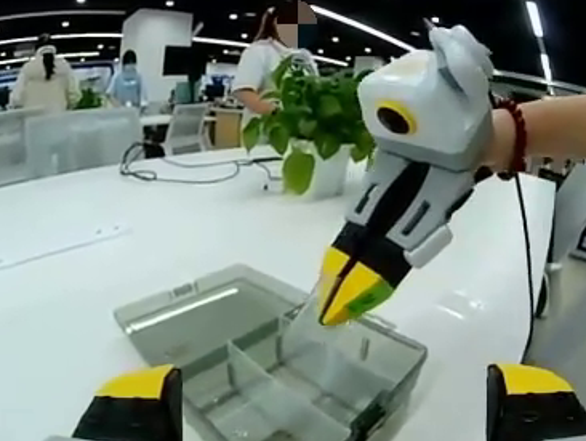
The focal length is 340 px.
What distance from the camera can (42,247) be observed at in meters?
0.446

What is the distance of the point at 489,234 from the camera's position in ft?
1.984

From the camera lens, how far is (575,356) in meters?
0.198

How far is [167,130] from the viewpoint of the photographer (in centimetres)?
293.0

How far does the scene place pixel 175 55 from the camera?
3496 mm

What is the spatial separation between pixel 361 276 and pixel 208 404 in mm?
157

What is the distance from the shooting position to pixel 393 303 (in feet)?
1.243

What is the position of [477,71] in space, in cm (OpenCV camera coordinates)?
(10.1, -8.4, 15.4)

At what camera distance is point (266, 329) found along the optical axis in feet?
0.883

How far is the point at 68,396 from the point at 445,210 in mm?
325

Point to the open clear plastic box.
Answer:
(293, 417)

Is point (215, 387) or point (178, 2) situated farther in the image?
point (178, 2)

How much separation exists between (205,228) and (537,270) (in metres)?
0.576

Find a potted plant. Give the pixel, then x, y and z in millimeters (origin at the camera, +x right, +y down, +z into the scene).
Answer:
(316, 127), at (47, -196, 694)

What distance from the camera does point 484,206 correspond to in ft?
2.671

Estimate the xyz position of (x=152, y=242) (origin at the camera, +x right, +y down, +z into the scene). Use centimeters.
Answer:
(-22.3, 3.5, 50.2)

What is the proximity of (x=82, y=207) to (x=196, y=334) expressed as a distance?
0.529m

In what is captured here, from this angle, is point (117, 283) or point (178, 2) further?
point (178, 2)
